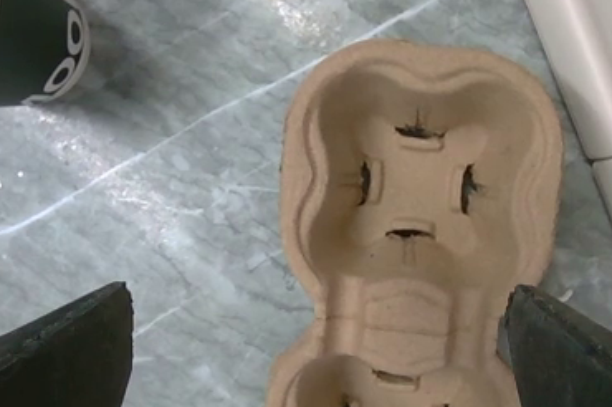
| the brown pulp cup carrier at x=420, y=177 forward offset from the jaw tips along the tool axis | 12 cm |
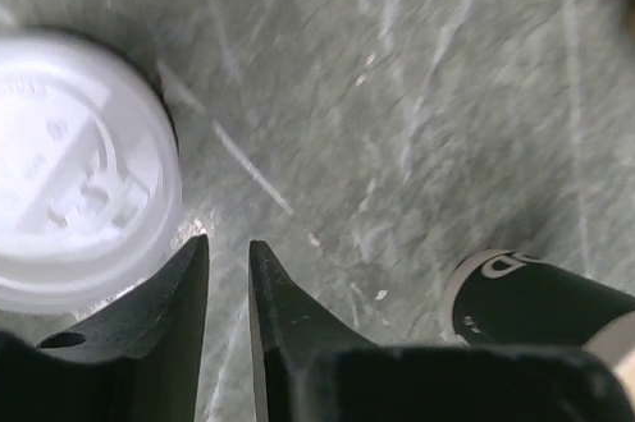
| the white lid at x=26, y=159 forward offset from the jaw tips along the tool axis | 3 cm |
